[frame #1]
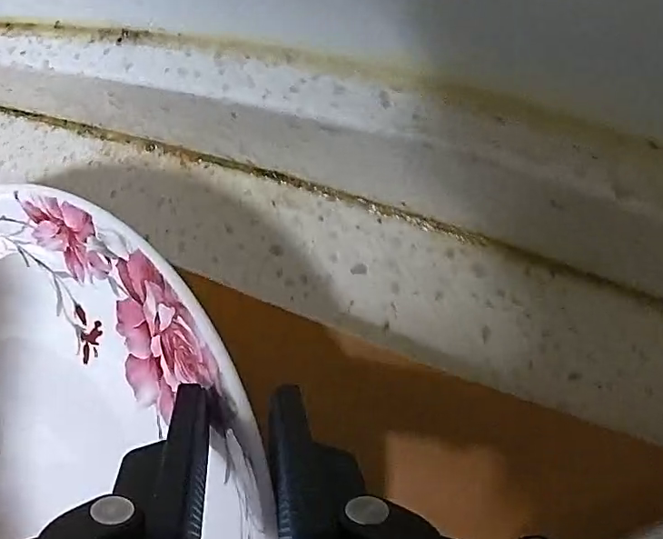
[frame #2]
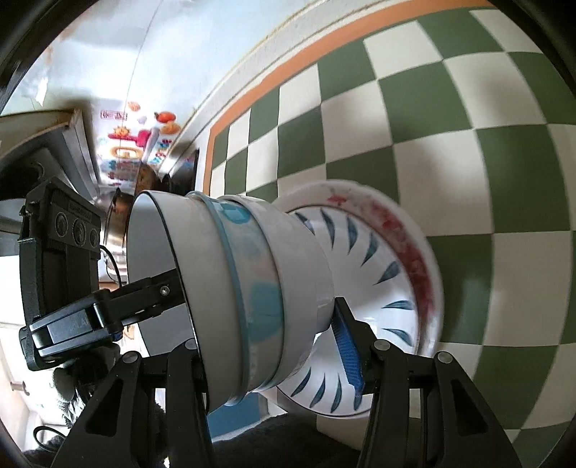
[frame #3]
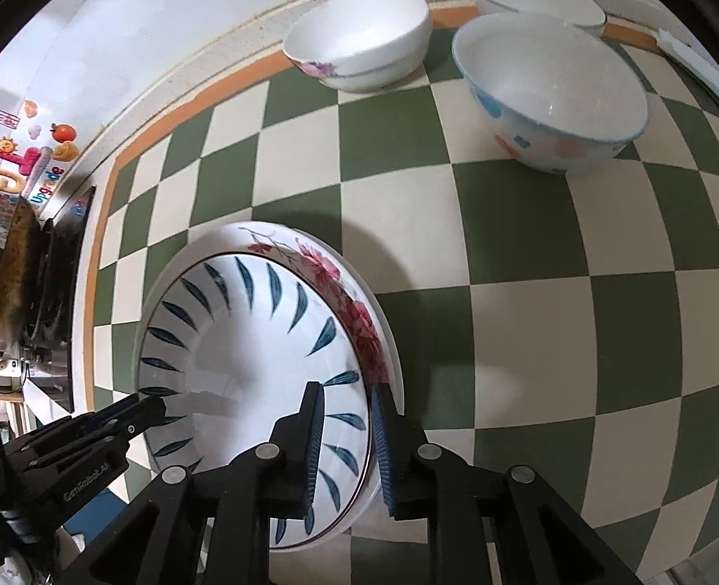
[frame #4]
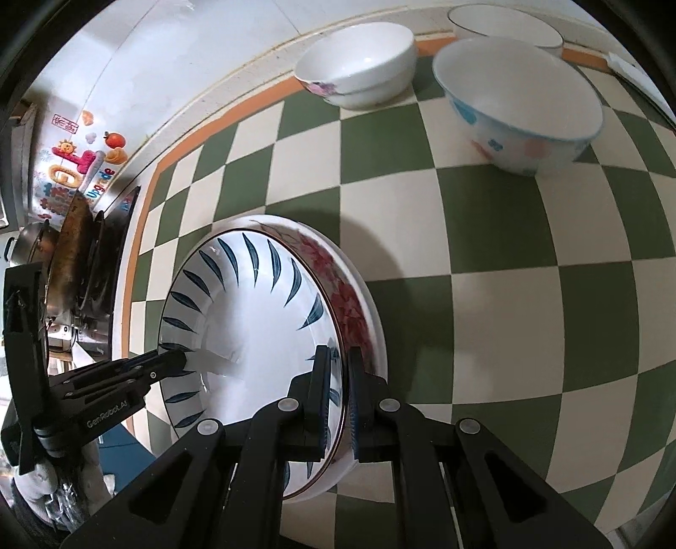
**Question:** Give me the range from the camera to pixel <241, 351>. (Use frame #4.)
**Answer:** About 18.5 centimetres.

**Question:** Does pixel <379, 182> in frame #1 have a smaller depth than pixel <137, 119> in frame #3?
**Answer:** Yes.

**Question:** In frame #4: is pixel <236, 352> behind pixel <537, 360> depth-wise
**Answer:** Yes.

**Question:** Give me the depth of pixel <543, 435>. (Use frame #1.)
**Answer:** About 13.5 centimetres.

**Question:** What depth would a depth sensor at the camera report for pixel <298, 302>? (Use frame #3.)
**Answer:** About 17.9 centimetres.

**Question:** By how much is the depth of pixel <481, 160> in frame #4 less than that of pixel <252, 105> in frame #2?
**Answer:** 18.6 centimetres.

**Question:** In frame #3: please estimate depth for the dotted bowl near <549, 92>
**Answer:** About 15.5 centimetres.

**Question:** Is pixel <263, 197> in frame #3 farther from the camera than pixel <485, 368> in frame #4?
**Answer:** Yes.

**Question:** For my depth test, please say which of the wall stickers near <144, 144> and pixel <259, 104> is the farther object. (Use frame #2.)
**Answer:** The wall stickers near <144, 144>.

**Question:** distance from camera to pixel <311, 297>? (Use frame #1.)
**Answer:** About 16.0 centimetres.

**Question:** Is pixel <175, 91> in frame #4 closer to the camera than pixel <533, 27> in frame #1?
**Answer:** No.

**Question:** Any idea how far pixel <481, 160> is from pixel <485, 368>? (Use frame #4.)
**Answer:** About 14.6 centimetres.

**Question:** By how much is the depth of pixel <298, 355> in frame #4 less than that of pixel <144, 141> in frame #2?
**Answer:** 41.6 centimetres.

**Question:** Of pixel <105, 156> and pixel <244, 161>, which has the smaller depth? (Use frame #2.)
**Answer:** Pixel <244, 161>.

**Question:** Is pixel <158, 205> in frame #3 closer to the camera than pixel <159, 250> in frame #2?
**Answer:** No.

